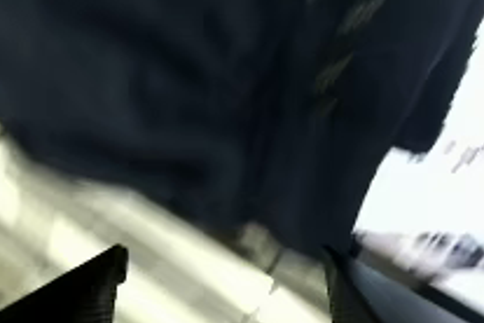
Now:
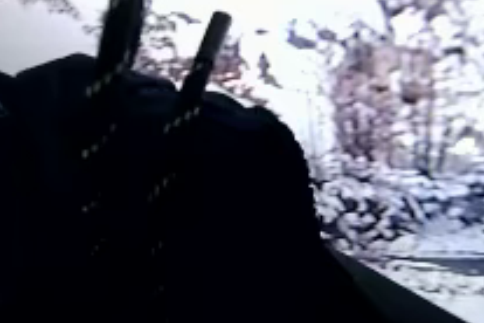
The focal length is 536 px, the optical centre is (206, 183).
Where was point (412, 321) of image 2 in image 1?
on the gripper
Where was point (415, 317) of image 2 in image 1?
on the gripper
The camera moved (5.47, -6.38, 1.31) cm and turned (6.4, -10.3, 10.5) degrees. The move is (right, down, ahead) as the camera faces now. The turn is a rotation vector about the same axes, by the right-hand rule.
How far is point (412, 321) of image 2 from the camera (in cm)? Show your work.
In image 1: it moves with the camera, so can't triangulate
Depth by eye: about 11.4 cm
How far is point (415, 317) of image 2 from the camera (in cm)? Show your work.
In image 1: it moves with the camera, so can't triangulate
Depth by eye: about 11.6 cm
